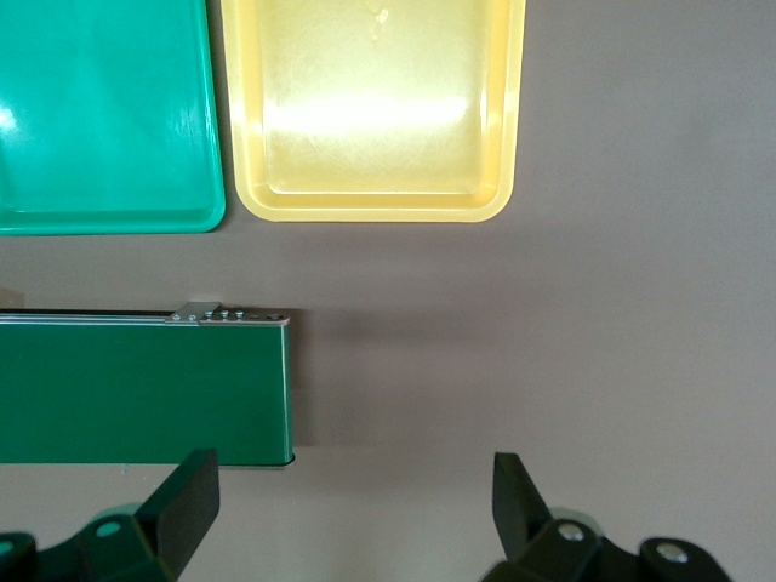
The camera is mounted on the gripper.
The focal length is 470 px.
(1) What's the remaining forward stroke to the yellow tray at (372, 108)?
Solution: Roughly 12.4 in
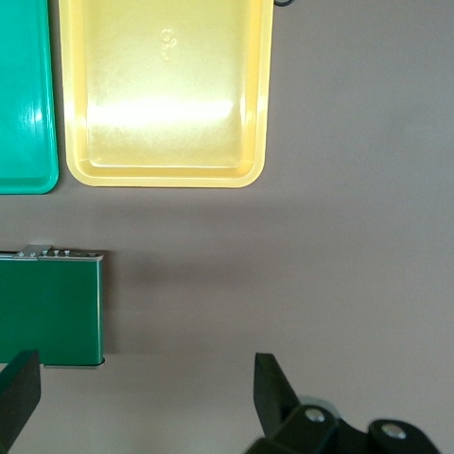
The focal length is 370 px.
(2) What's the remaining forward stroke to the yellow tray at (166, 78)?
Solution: Roughly 14.0 in
